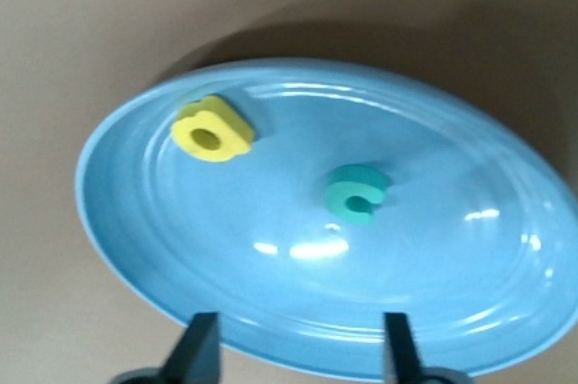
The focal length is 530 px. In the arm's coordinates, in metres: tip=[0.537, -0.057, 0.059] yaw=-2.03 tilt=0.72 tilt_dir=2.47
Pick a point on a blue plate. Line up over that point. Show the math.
Blue plate: at (494, 284)
Spot straight below the gripper: (331, 200)
Gap right in the image ~ 0.070 m
Gap up in the image ~ -0.044 m
Image right, in the arm's axes = (cos(yaw), sin(yaw)) = (cos(-2.03), sin(-2.03)) = (-0.443, -0.896)
Image up, in the arm's axes = (-sin(yaw), cos(yaw)) = (0.896, -0.443)
Move = gap right * image right + gap up * image up = 0.070 * (-0.443, -0.896) + (-0.044) * (0.896, -0.443) = (-0.070, -0.043) m
Target = tip + move = (0.537, -0.057) + (-0.070, -0.043) = (0.467, -0.100) m
Distance to move = sqrt((-0.070)**2 + (-0.043)**2) = 0.082 m
Lined up to begin with (within 0.02 m)? 0.082 >= 0.02, so no
